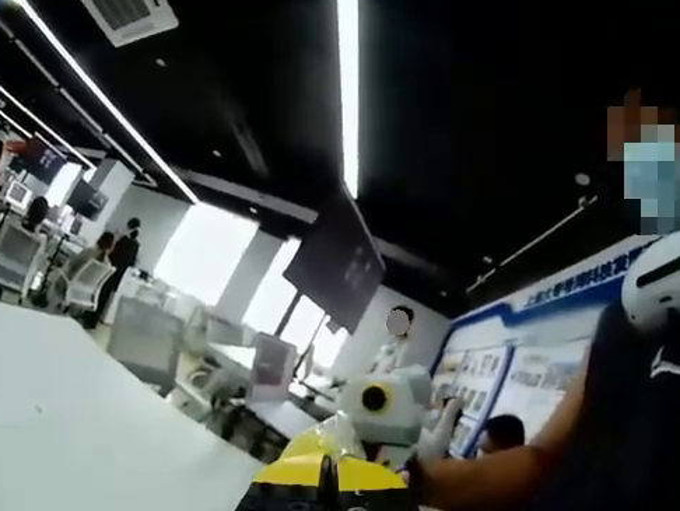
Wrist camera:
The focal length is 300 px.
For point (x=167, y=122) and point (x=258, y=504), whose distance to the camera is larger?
I think point (x=167, y=122).

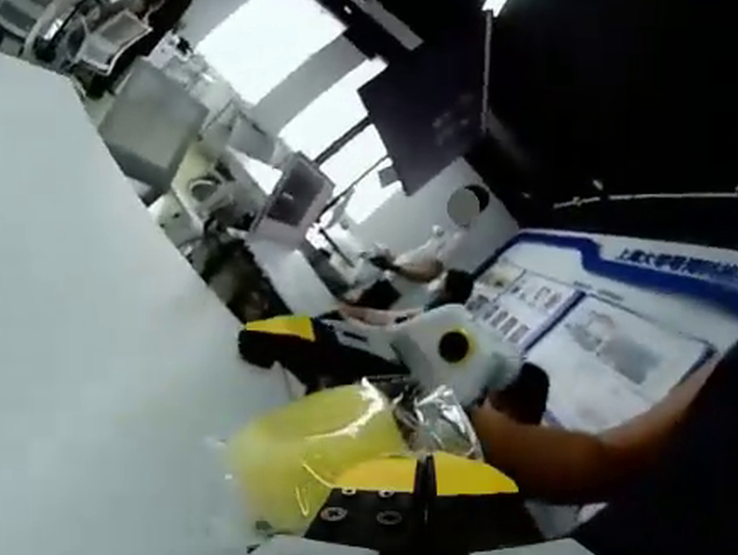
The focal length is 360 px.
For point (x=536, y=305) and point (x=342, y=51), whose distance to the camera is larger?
I think point (x=342, y=51).

